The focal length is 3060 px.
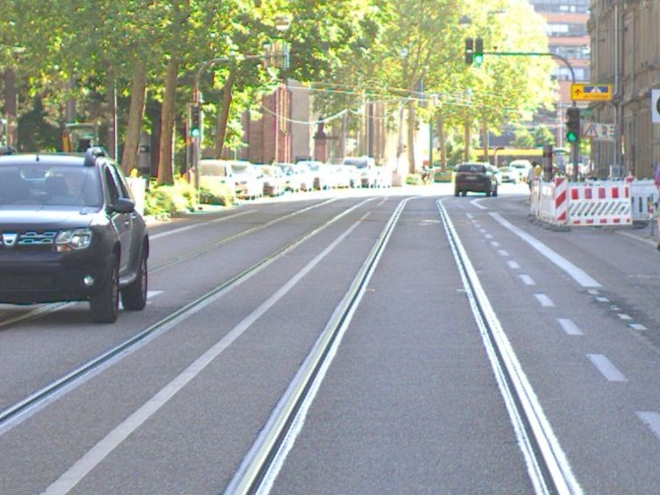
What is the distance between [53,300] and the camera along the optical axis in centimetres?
2861

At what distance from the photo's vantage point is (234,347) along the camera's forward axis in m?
24.3

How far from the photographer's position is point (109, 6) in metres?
77.1

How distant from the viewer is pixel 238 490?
46.3 ft

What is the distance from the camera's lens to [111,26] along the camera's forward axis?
248 ft

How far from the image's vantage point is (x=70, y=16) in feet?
260

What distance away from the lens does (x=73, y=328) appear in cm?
2679

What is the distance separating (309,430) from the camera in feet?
57.9

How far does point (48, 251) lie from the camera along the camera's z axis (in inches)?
1118
